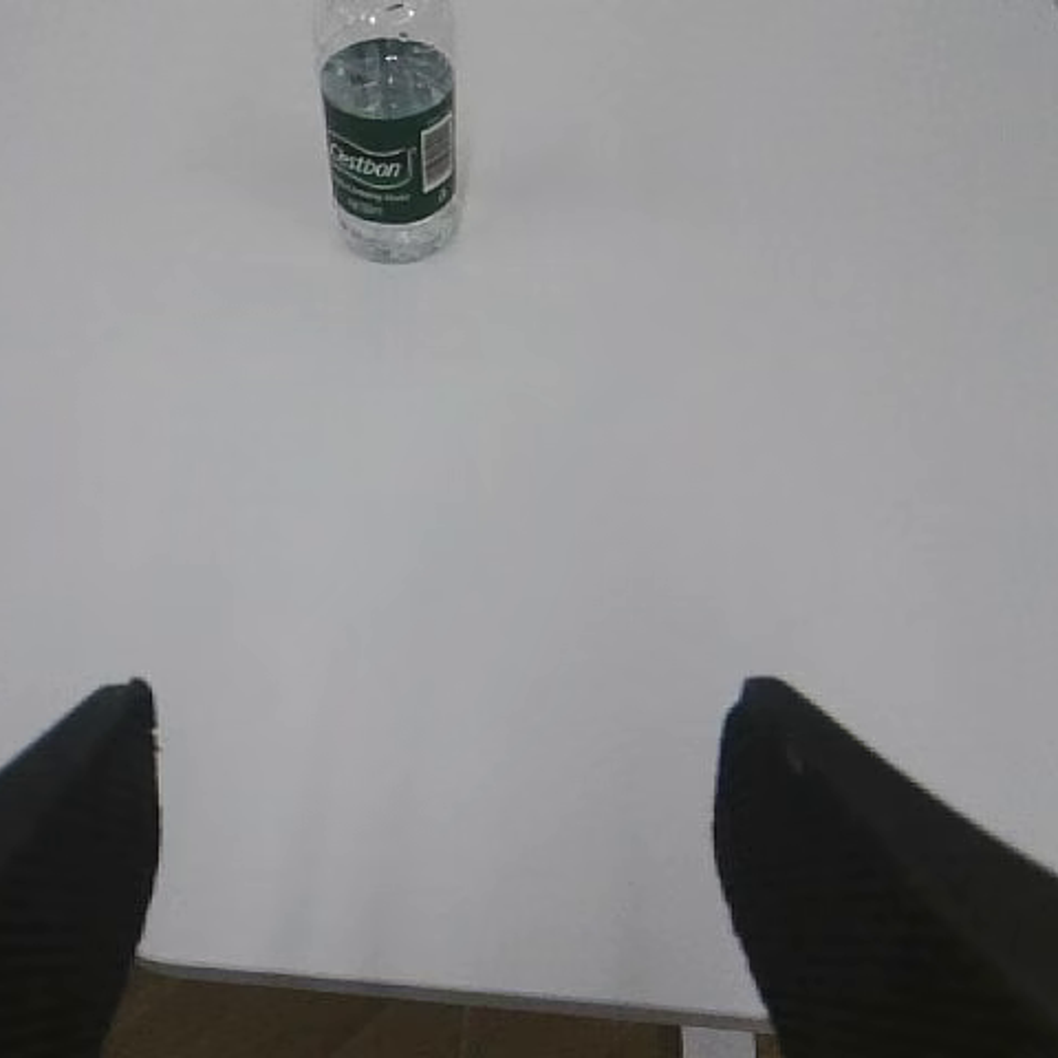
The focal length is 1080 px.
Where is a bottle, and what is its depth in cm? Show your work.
Pixel: (386, 137)
Edge pixels: (325, 133), (457, 127)
Span in pixels = √((457 − 325)² + (133 − 127)²) = 132 px
Real span ≈ 5.7 cm
Depth = focal length × real span / span in pixels = 1080 × 5.7 / 132 = 46.6 cm
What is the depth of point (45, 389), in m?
0.461
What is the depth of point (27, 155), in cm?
56.0
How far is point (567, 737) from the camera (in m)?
0.357
